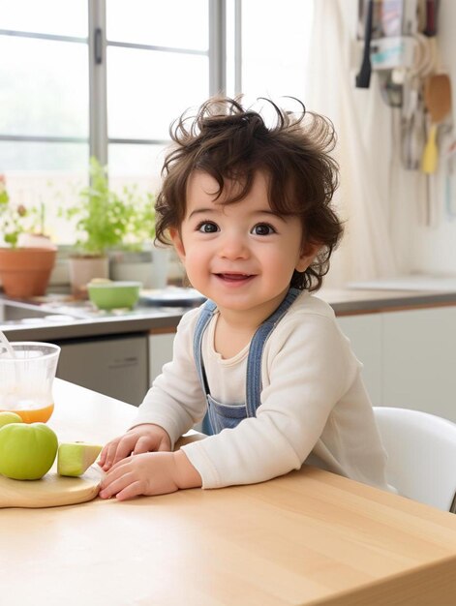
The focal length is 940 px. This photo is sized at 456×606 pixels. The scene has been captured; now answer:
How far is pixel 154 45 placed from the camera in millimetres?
3301

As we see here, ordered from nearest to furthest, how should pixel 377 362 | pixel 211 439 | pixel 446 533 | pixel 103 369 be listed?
1. pixel 446 533
2. pixel 211 439
3. pixel 103 369
4. pixel 377 362

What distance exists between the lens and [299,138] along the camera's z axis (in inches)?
46.1

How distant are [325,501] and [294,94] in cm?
268

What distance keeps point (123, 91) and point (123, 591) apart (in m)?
2.74

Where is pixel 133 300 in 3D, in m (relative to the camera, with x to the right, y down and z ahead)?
(-0.28, -0.01, 2.74)

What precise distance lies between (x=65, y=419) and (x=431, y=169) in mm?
2600

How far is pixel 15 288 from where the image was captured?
116 inches

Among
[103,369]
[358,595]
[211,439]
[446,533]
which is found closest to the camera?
[358,595]

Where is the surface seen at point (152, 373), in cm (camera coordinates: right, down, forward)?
(-19, 18, 238)

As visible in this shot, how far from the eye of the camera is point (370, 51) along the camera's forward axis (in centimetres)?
344

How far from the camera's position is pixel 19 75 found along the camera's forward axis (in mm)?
3039

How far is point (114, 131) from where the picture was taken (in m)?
3.26

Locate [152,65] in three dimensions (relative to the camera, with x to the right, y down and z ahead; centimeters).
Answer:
(-27, -84, 331)

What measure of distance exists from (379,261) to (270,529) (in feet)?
8.87

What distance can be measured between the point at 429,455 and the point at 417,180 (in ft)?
8.21

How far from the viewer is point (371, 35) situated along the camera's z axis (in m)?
3.43

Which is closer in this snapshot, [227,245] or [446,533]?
[446,533]

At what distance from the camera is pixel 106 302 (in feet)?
8.85

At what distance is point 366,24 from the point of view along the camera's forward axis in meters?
3.41

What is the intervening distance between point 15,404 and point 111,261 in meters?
1.95

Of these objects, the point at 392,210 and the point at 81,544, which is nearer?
the point at 81,544

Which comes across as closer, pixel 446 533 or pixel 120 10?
pixel 446 533
